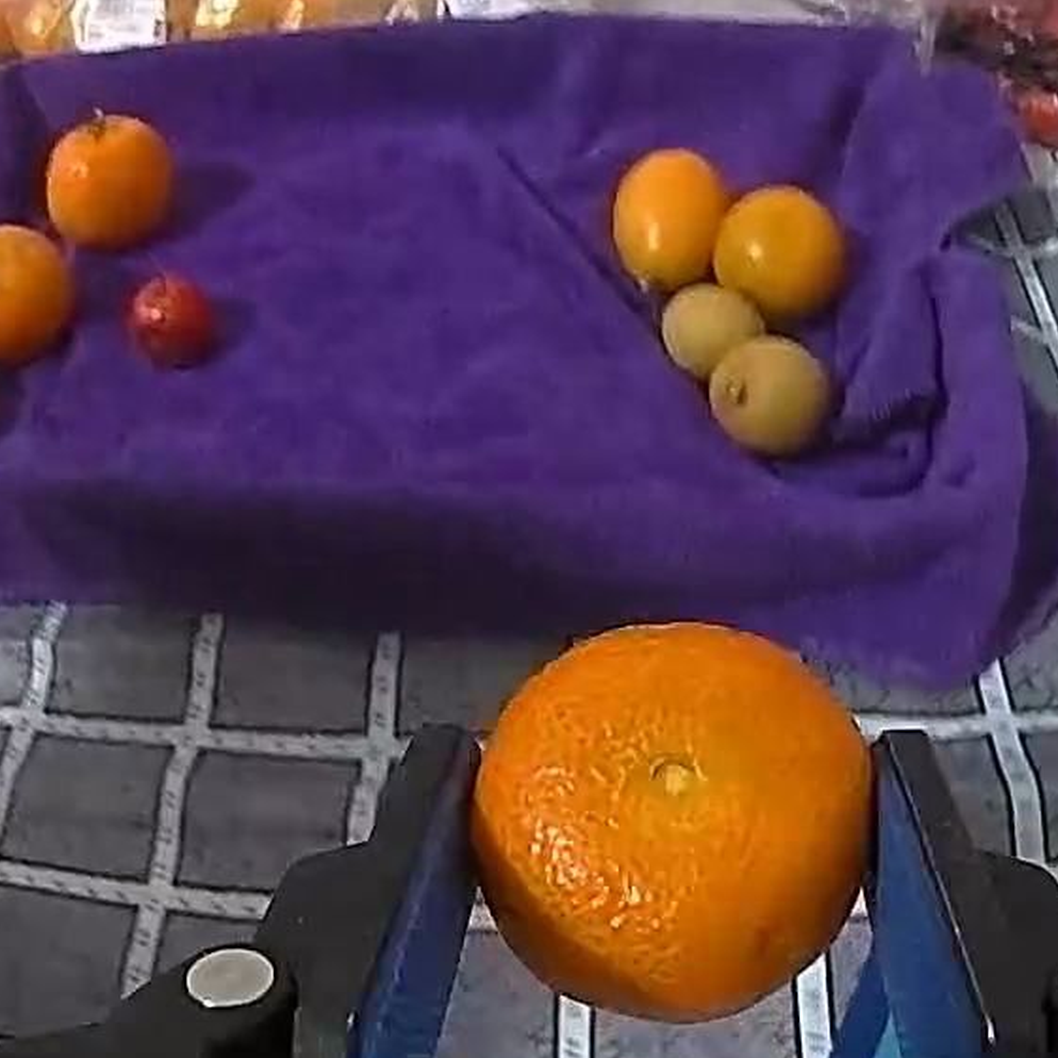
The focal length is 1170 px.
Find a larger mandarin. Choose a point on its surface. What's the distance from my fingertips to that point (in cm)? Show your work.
Where the fingertips would meet: pixel (684, 785), depth ~ 12.9 cm
Larger mandarin: pixel (674, 823), depth ~ 9.9 cm
Forward = object depth - fingertip depth = 9.9 - 12.9 = -3.0 cm
Right of the fingertips ~ -0.1 cm
Down from the fingertips ~ -0.5 cm
Total distance = sqrt(forward**2 + right**2 + down**2) = sqrt((-3.0)**2 + (-0.1)**2 + (-0.5)**2) = 3.0 cm
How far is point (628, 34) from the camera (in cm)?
35.2
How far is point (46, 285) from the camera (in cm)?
29.1
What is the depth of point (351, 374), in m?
0.29
